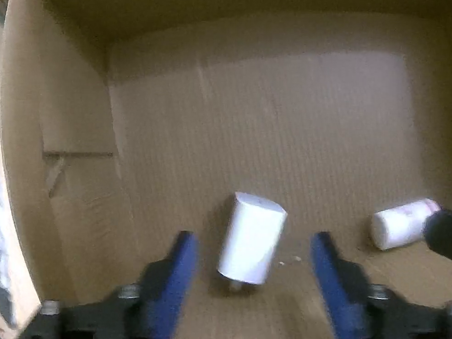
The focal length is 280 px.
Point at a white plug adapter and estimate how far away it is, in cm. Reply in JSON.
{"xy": [252, 239], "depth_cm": 14.1}
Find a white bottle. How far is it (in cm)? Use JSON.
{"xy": [403, 224], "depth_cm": 16.4}
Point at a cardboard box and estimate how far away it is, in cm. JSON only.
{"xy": [46, 90], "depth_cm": 9.6}
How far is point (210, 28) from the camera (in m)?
0.174
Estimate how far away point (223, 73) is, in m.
0.176
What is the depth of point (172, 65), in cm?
17.3
